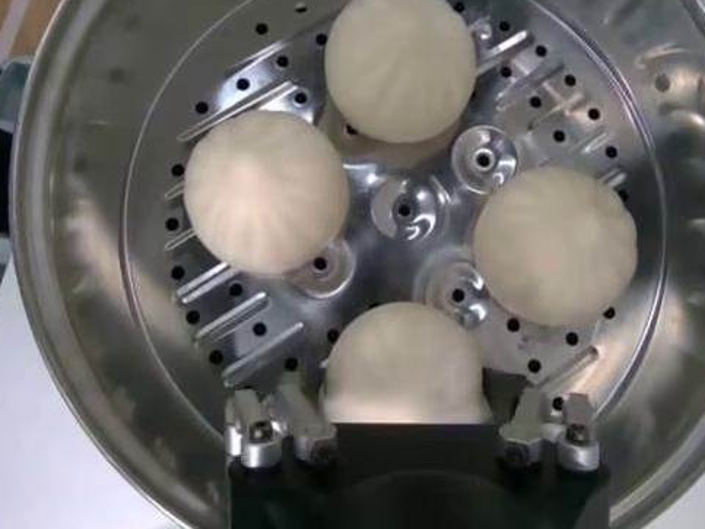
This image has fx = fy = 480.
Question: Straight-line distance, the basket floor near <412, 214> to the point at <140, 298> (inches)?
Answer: 5.5 in

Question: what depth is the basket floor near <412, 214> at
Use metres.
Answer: 0.250 m

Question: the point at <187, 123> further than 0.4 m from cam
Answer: No

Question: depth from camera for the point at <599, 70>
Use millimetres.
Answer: 254 mm

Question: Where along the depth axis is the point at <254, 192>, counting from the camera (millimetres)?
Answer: 207 mm

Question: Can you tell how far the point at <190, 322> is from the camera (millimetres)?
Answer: 246 mm

